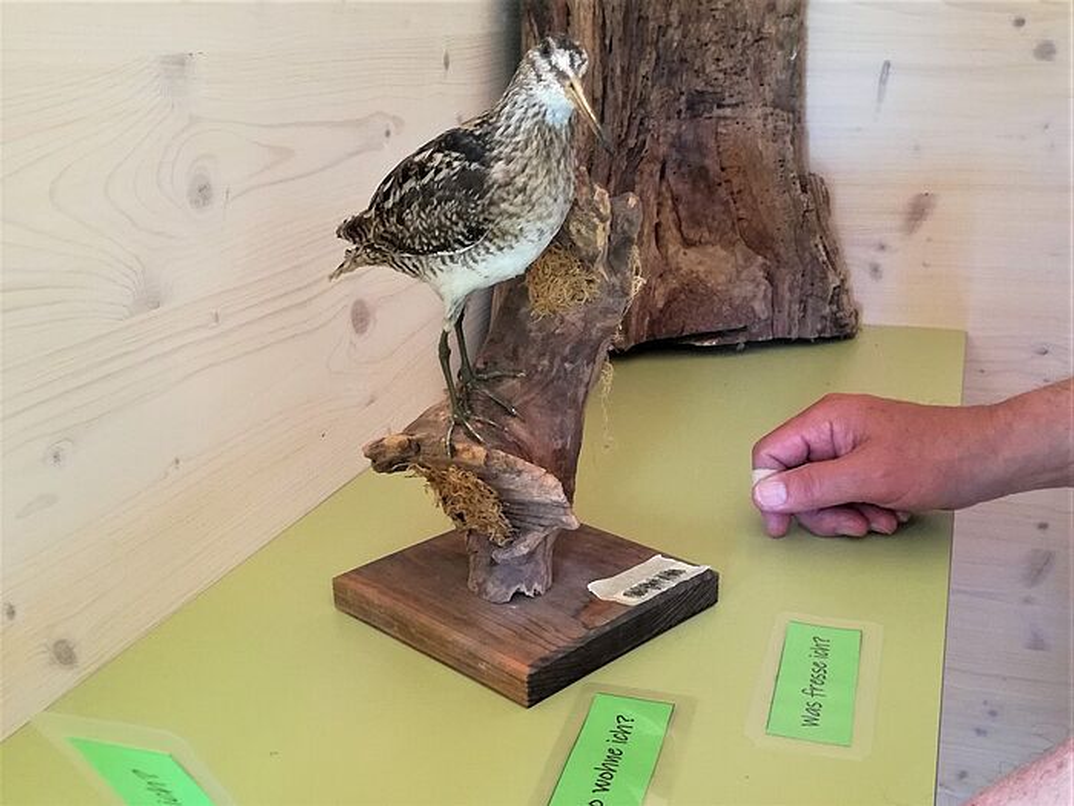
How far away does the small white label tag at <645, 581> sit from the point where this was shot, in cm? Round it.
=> About 94 cm.
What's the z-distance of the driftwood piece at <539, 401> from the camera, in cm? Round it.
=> About 92 cm.
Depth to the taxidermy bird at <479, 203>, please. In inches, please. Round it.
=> About 34 in.
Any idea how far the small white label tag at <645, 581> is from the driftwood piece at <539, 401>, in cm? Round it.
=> About 11 cm.
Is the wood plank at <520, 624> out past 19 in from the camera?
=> Yes.
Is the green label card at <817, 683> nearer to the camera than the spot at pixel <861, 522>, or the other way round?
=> The green label card at <817, 683>.
